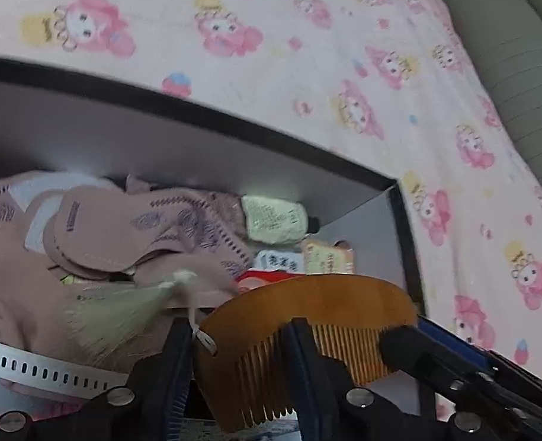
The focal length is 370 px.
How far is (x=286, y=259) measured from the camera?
0.25m

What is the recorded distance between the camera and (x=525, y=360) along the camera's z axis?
0.37 m

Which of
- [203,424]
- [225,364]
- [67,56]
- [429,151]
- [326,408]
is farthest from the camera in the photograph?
[429,151]

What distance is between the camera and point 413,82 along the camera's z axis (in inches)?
20.62

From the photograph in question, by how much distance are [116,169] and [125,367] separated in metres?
0.12

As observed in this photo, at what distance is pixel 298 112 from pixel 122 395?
0.34 m

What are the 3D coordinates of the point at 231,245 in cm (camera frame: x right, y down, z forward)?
(-2.3, 1.4, 20.9)

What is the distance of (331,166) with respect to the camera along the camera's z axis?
23.8 centimetres

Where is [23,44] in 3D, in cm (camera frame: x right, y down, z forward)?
(-18.7, -14.2, 21.0)

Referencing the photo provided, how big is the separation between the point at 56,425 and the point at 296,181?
0.21 meters

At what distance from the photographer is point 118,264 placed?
0.530ft

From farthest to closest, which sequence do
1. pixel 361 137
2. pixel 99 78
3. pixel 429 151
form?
pixel 429 151, pixel 361 137, pixel 99 78

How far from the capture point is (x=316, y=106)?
39.1cm

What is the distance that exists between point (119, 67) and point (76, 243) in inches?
6.90

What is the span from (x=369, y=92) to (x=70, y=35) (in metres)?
0.38

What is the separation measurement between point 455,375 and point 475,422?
6.8 centimetres

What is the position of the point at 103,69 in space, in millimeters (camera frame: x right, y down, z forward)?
(-130, -122, 251)

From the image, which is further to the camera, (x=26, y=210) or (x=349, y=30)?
(x=349, y=30)

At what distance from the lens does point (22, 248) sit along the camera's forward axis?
0.476 ft

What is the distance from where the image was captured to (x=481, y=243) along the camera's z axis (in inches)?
17.29

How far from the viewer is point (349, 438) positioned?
69 millimetres

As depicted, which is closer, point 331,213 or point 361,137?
point 331,213
